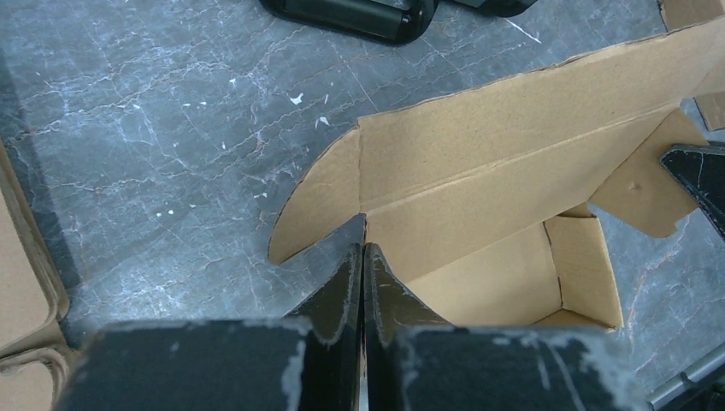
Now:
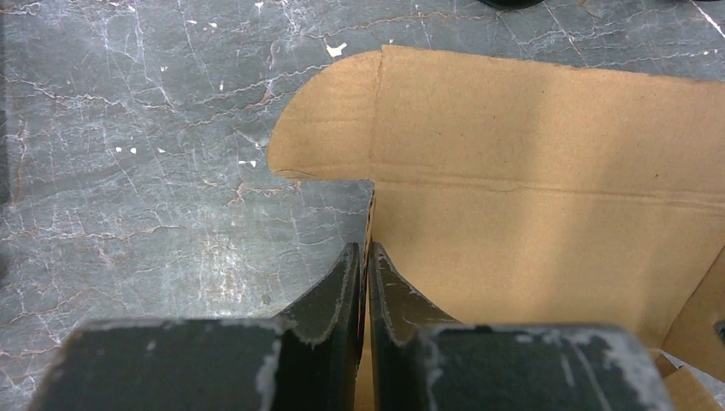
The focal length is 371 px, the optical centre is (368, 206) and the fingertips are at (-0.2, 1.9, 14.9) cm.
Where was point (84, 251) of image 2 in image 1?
[155, 301]
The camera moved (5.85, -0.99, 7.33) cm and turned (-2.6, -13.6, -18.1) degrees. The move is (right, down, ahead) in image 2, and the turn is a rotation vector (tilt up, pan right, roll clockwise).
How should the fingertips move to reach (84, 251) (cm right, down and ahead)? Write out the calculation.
Same point in image 1: (155, 301)
Lens distortion: small
Corrected for the turn = (155, 301) rotated by (2.6, 13.6, 18.1) degrees = (246, 225)
Disparity in x = 246 - 84 = 162 px
Pixels from centre = 246 - 368 = -122 px
Depth = (focal length · move right - pixels from centre · move ahead) / disparity = (371 · 5.85 - (-122) · 7.33) / 162 = (2170.35 - (-894.26)) / 162 = 3064.61 / 162 = 18.9 cm
Right of the camera ≈ -14.7 cm
Down from the camera ≈ 2.3 cm
Offset = (right, down, depth) - fingertips = (-14.7, 2.3, 18.9) - (-0.2, 1.9, 14.9) = (-14.5, 0.4, 4.0) cm
Between the fingers? no
